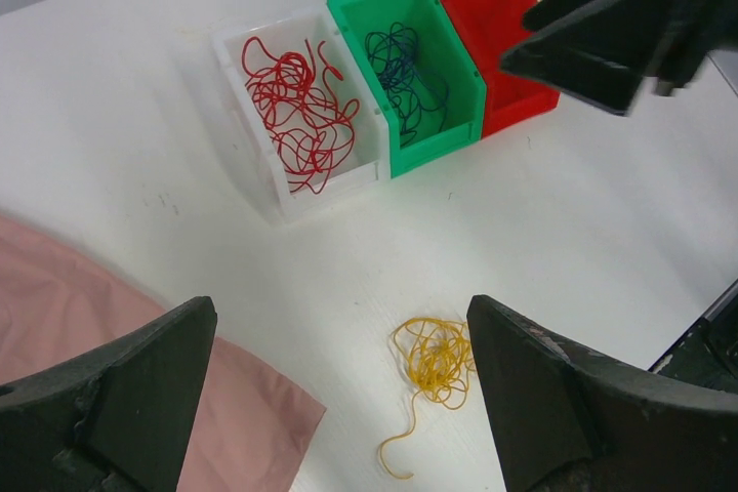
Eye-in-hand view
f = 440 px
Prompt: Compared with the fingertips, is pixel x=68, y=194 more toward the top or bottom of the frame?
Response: top

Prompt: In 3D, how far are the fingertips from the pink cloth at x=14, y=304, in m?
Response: 0.355 metres

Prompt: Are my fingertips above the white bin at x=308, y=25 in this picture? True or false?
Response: false

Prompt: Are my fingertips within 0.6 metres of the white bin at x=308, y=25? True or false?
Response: true

